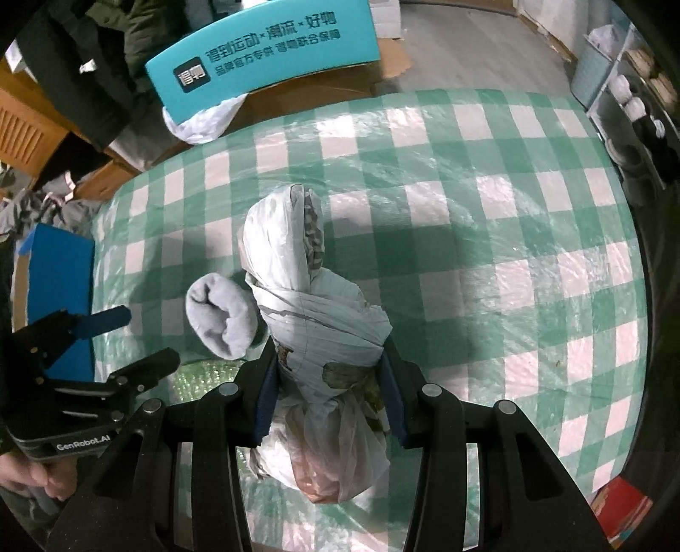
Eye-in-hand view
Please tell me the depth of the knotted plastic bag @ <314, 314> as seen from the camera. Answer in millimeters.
97 mm
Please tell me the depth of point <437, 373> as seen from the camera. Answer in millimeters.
164 mm
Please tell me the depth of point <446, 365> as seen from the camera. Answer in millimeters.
164 mm
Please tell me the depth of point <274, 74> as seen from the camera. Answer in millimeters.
292 mm
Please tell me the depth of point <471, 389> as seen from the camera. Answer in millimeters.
154 mm
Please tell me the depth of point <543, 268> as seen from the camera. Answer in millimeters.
151 mm
